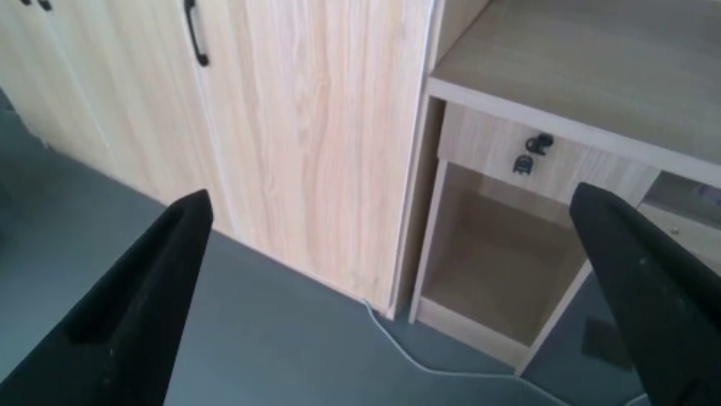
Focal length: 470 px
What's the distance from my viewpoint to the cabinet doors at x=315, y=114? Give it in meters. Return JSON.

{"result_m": 0.751}

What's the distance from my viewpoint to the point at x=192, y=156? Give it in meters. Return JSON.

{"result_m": 0.997}

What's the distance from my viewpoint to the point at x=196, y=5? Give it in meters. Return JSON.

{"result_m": 0.722}

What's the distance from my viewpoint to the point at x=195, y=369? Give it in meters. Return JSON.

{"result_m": 0.997}

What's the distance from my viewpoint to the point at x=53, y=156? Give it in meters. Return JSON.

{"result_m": 1.366}

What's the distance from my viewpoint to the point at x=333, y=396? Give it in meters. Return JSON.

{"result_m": 0.971}

